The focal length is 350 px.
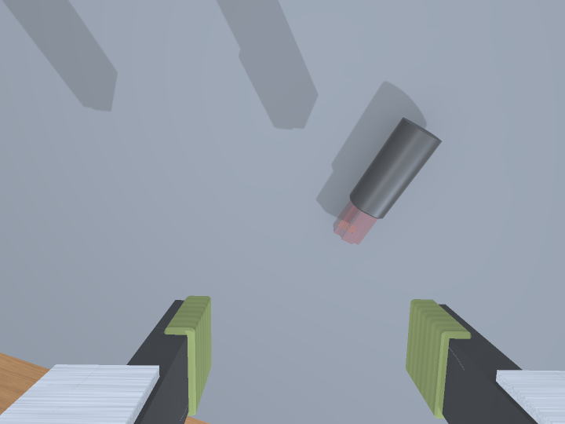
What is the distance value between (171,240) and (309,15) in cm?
10.8

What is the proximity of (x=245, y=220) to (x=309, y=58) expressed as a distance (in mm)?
70

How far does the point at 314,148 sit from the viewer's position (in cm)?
13.4

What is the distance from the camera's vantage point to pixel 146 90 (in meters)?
0.13

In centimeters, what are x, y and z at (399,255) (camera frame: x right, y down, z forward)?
(5.2, 1.9, 15.5)

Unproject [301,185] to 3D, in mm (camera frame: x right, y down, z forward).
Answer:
(8, -11, 142)

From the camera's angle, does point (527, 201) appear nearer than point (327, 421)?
Yes

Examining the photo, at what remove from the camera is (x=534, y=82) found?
0.387ft

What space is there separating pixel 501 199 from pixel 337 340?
0.10 meters

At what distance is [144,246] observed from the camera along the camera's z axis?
16.2 cm

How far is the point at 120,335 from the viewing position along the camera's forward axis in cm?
19.2

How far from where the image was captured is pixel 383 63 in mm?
118

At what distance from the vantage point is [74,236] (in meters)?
0.16

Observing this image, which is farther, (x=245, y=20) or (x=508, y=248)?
(x=508, y=248)

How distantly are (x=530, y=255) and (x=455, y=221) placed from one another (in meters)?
0.04

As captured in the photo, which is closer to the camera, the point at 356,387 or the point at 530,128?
the point at 530,128

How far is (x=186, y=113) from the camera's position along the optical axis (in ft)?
0.43

